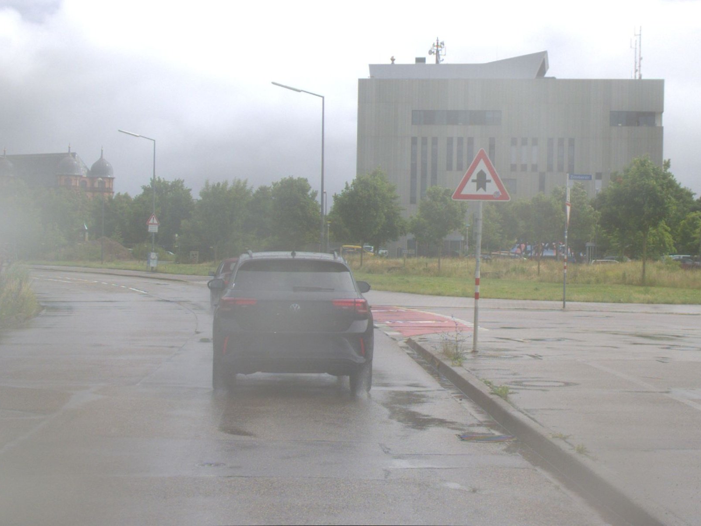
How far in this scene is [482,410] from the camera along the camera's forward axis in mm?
15165

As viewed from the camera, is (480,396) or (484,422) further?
(480,396)

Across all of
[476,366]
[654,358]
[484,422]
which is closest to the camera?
[484,422]

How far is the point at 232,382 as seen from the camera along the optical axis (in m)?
15.6

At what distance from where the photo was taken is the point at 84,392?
16125mm

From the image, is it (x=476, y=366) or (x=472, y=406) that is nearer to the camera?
(x=472, y=406)

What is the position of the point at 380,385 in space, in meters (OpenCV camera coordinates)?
(0.32, 1.27, 15.62)

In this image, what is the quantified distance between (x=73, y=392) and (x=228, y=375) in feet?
5.92

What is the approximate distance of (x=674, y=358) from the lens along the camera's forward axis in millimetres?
20807

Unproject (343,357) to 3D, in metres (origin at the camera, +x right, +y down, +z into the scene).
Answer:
(-0.07, 0.98, 15.60)

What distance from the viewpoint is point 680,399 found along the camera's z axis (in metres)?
15.0

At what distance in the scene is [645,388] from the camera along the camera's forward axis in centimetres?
1611

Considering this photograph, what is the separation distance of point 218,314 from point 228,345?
1.09ft

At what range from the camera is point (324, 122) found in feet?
69.0

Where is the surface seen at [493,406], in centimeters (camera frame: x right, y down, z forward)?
(145, 144, 1517)

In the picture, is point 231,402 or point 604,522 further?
point 231,402

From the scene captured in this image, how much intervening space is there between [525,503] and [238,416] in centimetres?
646

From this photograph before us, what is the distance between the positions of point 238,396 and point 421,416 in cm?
192

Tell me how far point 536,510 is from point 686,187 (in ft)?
201

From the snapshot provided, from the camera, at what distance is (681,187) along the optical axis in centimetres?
6804

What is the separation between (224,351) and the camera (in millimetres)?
15556

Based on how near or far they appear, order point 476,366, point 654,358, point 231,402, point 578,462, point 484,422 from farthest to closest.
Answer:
point 654,358, point 476,366, point 231,402, point 484,422, point 578,462

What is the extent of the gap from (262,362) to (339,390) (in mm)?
850
